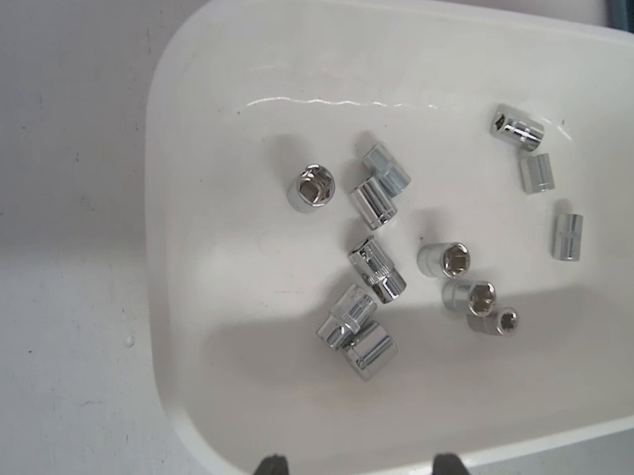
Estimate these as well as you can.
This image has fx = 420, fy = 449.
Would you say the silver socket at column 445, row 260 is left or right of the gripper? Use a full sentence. To center on the silver socket at column 445, row 260, the arm must translate right.
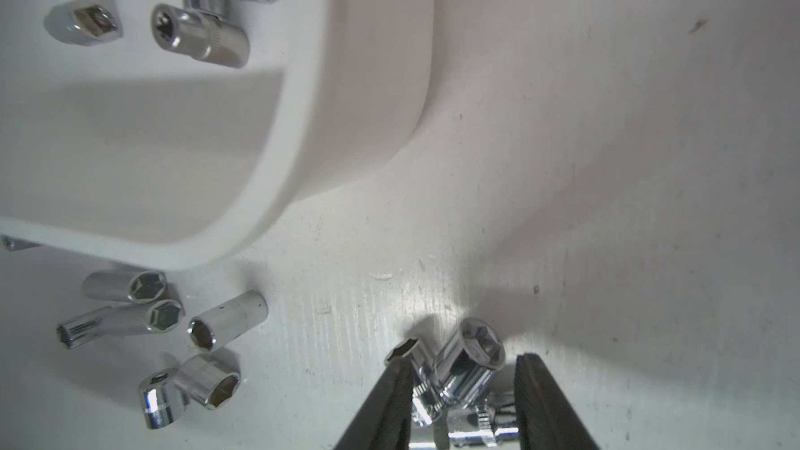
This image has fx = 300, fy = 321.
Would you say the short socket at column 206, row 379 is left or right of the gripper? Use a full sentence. To center on the short socket at column 206, row 379, the arm must translate left.
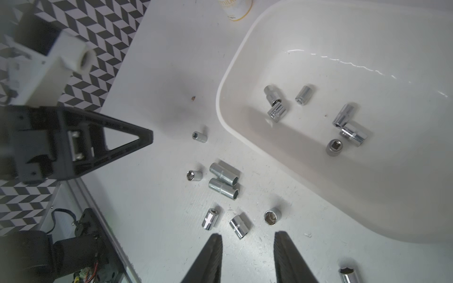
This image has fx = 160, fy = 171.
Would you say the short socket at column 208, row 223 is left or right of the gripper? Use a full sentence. To center on the short socket at column 208, row 223, the arm must translate left.
